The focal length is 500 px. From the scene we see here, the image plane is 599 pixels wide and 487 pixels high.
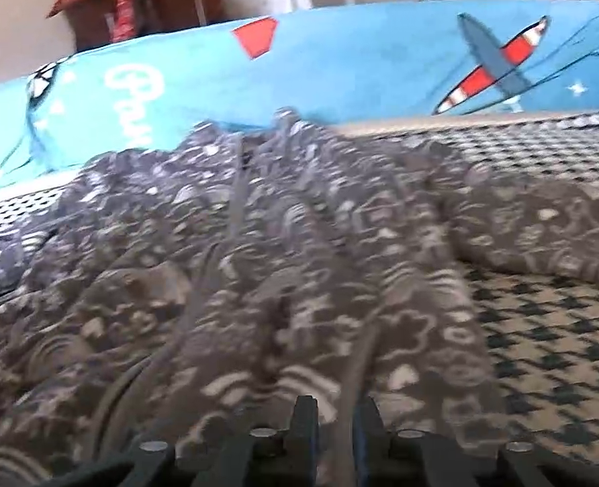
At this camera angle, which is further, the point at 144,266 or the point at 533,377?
the point at 144,266

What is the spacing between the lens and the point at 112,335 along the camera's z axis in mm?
260

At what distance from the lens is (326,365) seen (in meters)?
0.21

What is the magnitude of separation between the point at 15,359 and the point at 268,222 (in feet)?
0.71

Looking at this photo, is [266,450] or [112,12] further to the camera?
[112,12]

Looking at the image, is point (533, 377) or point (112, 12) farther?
point (112, 12)

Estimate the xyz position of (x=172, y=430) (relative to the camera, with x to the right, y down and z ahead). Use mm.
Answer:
(-49, 70, 177)

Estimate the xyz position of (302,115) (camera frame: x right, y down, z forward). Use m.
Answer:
(0.003, -0.159, 0.611)

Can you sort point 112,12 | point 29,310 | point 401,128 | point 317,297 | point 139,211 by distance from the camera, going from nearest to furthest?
point 317,297
point 29,310
point 139,211
point 401,128
point 112,12

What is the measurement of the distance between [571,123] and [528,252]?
1.214 ft

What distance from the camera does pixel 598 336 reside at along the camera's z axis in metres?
0.22

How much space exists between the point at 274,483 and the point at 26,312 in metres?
0.28

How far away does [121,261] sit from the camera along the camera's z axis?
336mm

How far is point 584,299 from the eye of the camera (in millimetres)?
247

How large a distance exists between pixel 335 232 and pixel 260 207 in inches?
4.62

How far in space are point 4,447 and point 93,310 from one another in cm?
10.4

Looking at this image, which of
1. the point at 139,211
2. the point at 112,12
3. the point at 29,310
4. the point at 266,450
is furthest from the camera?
the point at 112,12

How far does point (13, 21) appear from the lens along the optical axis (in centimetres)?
163.3

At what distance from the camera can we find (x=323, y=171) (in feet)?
1.38

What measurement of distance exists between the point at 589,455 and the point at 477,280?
0.451 ft

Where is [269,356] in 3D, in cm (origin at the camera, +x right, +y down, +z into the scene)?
(-1.4, 5.0, 21.9)

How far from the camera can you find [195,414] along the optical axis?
18.4 cm

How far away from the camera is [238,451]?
0.277 feet
